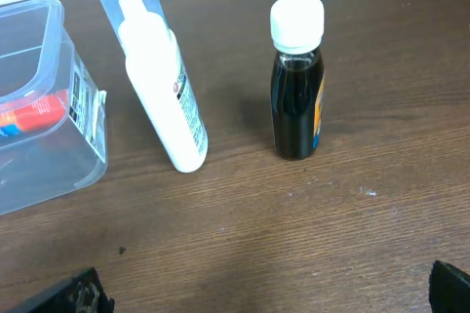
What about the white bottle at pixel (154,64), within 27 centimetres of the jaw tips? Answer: yes
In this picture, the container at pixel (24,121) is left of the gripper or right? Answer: left
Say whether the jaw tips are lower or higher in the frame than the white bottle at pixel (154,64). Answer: lower
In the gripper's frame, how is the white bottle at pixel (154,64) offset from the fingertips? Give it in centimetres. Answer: left by 5.8 centimetres, up by 5.0 centimetres, forward by 11.9 centimetres
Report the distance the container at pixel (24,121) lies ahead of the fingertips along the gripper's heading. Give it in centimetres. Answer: 11.4 centimetres
